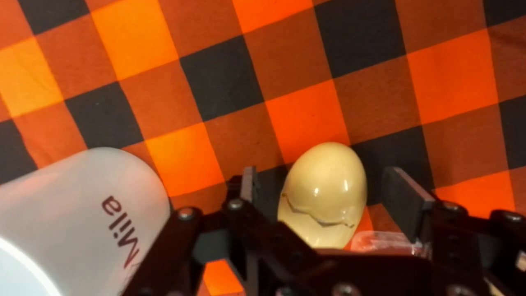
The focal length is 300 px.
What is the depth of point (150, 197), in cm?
18.2
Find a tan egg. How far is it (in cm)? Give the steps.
Position in the image: (324, 192)
Opposite edges: (285, 180), (363, 209)
Size in pixels = √((363 - 285)² + (209 - 180)²) = 83 px
True size ≈ 4.4 cm
Depth = focal length × true size / size in pixels = 300 × 4.4 / 83 = 15.9 cm
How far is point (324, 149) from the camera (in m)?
0.163
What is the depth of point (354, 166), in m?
0.159
